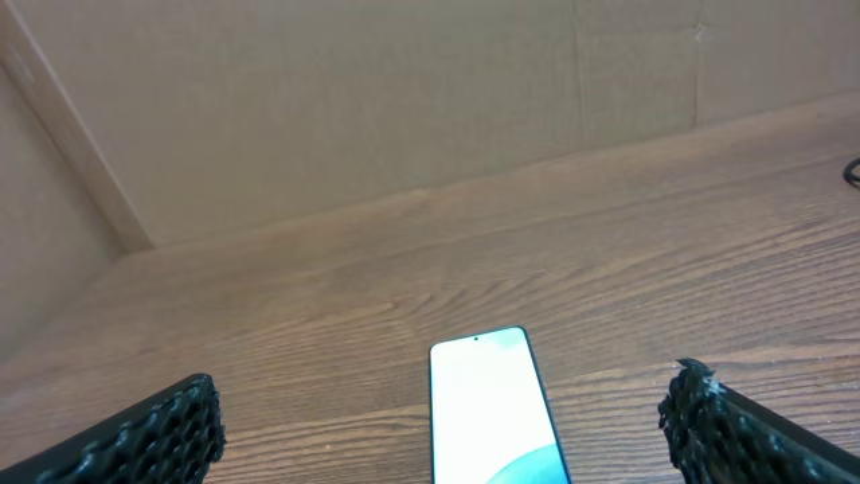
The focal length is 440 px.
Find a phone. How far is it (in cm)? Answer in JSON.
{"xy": [497, 448], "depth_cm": 25.1}
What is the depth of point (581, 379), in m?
0.286
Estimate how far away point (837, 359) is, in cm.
25.4
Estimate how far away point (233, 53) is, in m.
0.546
